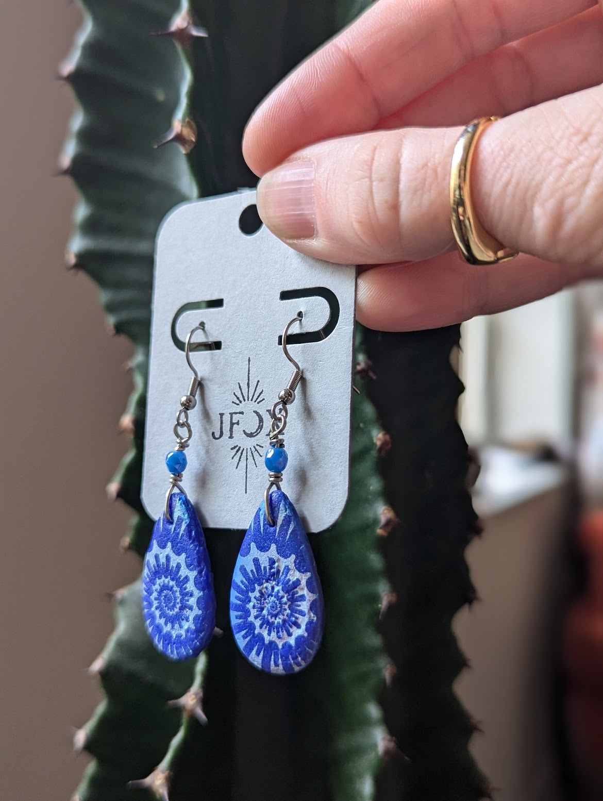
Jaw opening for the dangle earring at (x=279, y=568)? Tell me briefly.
0.012 meters

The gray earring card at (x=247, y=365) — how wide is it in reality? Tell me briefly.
Probably around 0.033 meters.

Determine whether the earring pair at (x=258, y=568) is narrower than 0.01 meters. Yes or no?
no

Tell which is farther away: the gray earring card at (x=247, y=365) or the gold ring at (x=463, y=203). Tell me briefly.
Looks like the gray earring card.

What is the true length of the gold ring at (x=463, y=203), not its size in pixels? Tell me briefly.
Somewhere around 0.019 meters.

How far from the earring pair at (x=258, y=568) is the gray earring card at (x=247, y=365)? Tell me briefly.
Approximately 0.032 meters.

